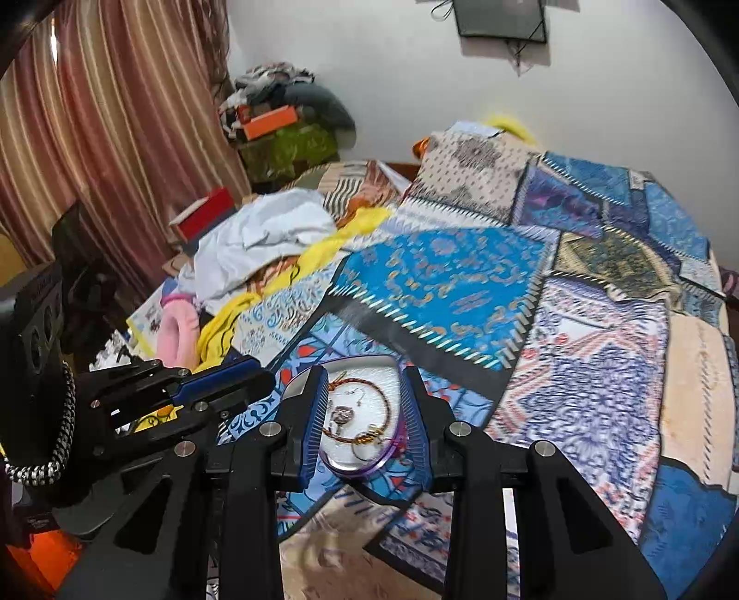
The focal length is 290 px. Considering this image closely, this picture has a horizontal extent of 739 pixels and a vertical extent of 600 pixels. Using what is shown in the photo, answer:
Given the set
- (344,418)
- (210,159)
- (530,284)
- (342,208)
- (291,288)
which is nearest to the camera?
(344,418)

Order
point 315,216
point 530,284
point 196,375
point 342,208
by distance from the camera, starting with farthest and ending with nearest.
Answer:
point 342,208 → point 315,216 → point 530,284 → point 196,375

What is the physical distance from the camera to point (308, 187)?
41.08 inches

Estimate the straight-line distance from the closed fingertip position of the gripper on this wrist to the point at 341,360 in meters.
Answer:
0.109

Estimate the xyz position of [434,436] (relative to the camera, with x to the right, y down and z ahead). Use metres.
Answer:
(0.021, 0.038, 0.074)

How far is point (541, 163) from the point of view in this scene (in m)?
0.493

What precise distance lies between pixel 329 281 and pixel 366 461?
0.727 feet

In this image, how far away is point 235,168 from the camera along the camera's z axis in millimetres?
1520

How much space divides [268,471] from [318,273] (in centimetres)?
29.9

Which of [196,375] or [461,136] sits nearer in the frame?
[196,375]

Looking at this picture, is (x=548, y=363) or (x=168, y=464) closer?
(x=168, y=464)

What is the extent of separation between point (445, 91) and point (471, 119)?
7.72 inches

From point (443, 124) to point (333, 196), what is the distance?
807 millimetres

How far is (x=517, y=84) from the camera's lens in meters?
0.844

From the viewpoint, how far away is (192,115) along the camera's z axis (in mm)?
1216

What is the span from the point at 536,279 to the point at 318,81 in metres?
1.759

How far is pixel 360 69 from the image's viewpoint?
3.840 feet

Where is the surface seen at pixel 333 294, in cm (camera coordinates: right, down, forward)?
(-3.2, -1.3, 33.4)

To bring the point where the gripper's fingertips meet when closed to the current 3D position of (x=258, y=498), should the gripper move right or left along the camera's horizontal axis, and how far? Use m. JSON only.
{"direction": "left", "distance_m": 0.024}

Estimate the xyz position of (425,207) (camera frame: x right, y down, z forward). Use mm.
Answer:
(132, -198, 546)

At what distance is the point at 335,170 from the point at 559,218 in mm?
847

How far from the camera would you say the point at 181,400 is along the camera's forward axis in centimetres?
12.7

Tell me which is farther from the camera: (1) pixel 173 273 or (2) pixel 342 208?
(1) pixel 173 273

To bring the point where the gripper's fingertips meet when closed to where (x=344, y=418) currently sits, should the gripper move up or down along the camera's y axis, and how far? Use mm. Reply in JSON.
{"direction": "down", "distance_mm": 49}

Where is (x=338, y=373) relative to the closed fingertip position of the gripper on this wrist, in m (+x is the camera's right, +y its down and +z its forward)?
(-0.019, 0.021, 0.107)

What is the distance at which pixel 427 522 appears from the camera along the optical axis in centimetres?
12.7

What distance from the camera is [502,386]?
21.8cm
